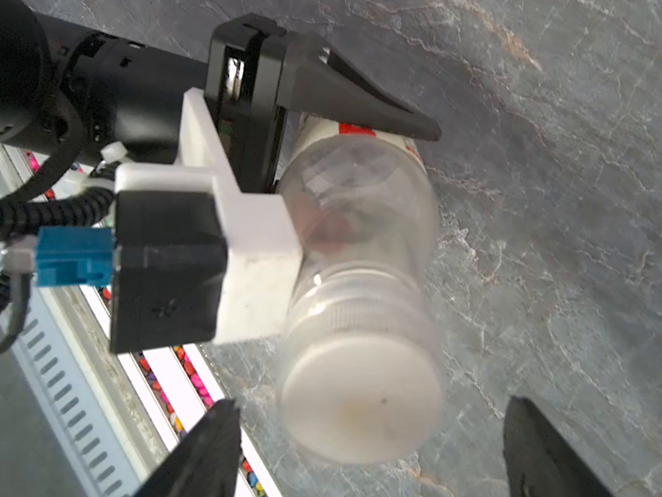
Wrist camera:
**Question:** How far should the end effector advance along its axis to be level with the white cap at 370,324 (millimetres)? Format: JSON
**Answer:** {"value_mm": 8}

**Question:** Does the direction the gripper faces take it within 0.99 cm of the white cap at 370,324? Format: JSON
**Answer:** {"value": false}

